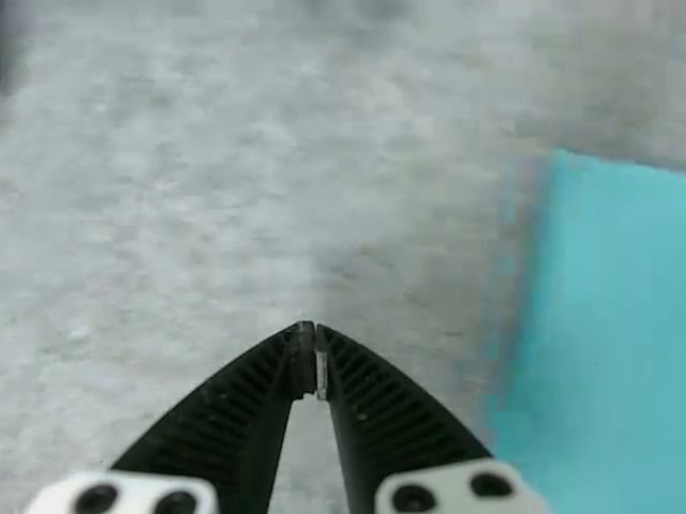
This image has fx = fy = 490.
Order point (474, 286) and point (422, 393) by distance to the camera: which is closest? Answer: It's point (422, 393).
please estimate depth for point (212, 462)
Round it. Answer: Maybe 3 in.
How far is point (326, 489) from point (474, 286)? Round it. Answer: I get 3 in.
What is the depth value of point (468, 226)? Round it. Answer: Its depth is about 5 in.
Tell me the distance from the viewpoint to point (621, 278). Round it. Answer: Looks like 5 in.
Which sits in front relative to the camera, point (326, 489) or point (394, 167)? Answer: Pretty sure it's point (394, 167).
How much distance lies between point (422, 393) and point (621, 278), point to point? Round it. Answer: 3 in or so.
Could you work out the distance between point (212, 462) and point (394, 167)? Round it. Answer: Somewhere around 3 in.
